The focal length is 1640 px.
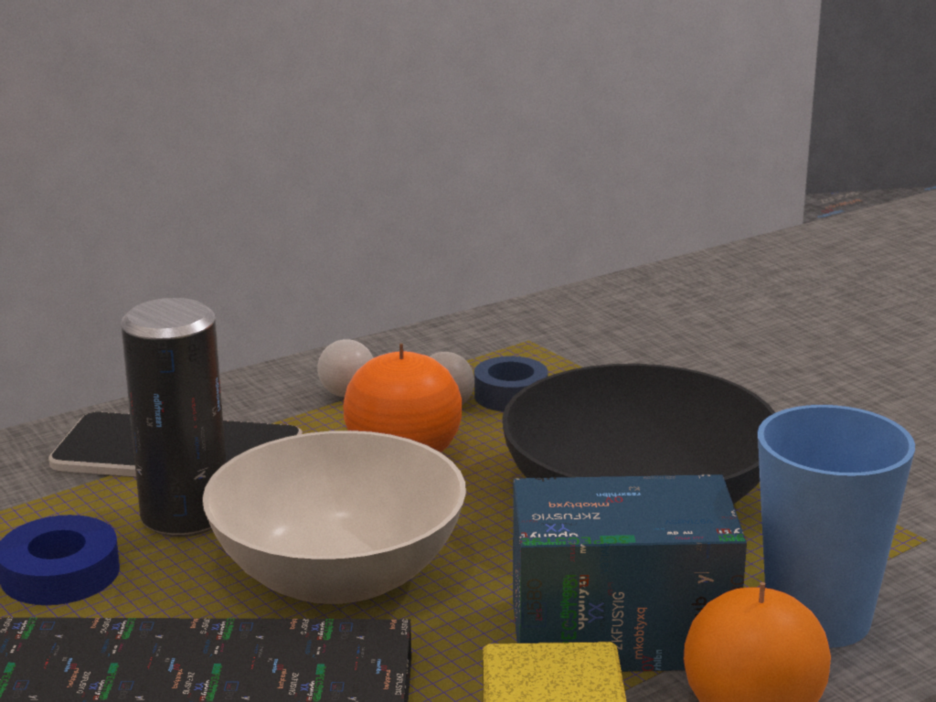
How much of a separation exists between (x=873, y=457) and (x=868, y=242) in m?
0.58

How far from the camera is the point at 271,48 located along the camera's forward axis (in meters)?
1.36

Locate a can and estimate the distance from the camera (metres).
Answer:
[174,410], 0.927 metres

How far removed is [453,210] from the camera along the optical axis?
152.2 cm

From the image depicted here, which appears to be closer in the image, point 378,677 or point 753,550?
point 378,677

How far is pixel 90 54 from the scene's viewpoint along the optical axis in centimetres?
127.8

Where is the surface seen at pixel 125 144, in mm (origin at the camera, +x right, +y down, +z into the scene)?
(-276, -166, 1320)

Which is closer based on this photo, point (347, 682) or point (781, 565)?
point (347, 682)

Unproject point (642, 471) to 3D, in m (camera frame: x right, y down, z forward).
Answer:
(0.109, 0.075, 1.028)

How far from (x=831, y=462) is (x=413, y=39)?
690mm

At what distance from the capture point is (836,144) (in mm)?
3622

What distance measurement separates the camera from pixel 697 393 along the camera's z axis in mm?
1052

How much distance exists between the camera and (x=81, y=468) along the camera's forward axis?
3.393 feet

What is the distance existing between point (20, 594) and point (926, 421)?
1.949ft

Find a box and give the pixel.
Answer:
[622, 561]

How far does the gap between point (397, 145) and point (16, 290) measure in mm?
360

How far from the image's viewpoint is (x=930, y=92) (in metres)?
3.61

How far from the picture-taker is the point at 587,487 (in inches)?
33.87

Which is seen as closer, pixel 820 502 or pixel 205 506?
pixel 820 502
